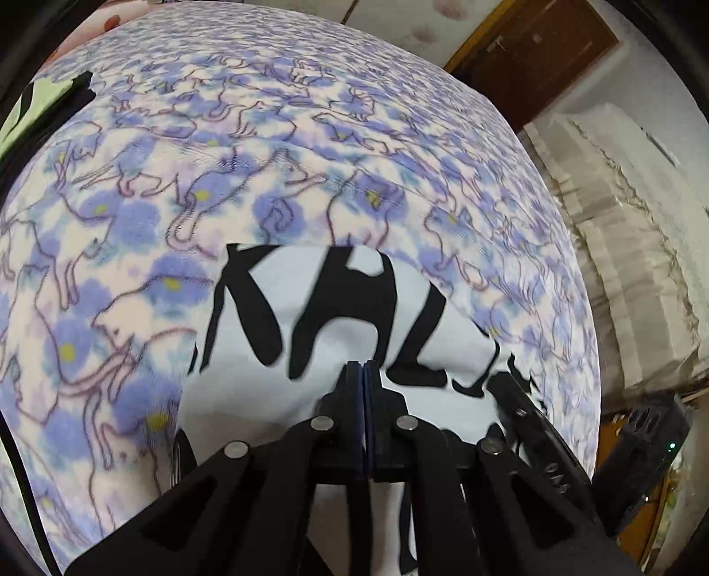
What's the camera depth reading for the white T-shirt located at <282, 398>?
Roughly 116 millimeters.
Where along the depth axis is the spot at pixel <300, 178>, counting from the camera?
Roughly 215 millimeters.
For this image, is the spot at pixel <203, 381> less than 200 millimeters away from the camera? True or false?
true
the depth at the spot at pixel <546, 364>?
Maybe 269 millimeters.
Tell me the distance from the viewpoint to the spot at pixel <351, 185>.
About 235 millimeters.
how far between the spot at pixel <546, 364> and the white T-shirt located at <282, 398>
Looks like 312 millimeters.
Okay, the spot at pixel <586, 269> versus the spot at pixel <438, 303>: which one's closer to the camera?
Going with the spot at pixel <438, 303>.
